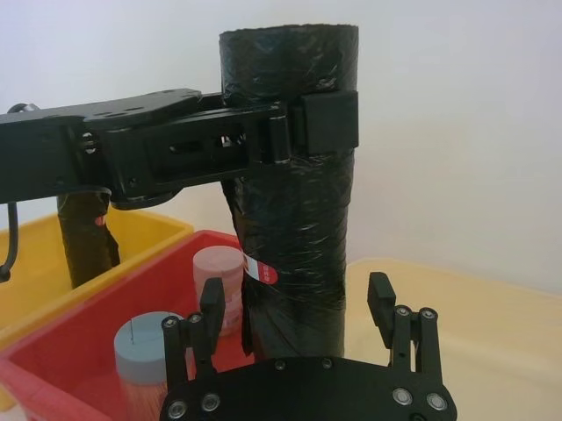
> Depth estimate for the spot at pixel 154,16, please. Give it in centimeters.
44.8cm
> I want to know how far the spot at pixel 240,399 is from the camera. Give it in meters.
0.102m
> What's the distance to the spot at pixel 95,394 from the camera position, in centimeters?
27.9cm
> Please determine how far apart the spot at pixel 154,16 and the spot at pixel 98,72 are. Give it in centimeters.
14.6cm
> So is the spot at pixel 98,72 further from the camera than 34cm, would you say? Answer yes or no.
yes
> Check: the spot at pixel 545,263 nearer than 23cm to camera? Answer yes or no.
no
